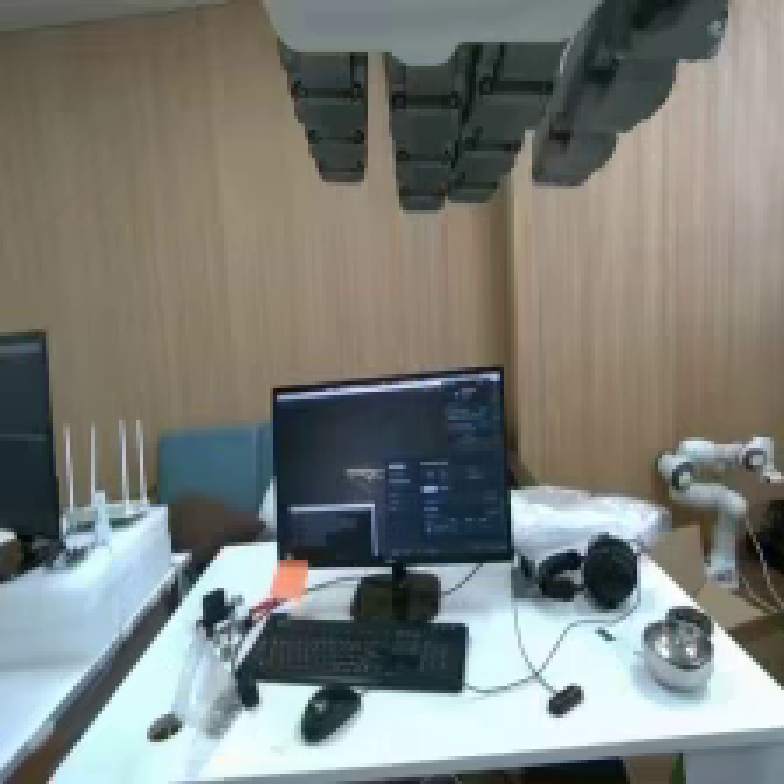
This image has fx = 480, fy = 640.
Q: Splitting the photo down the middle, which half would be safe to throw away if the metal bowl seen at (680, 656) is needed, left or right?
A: left
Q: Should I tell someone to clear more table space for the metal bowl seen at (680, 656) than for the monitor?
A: no
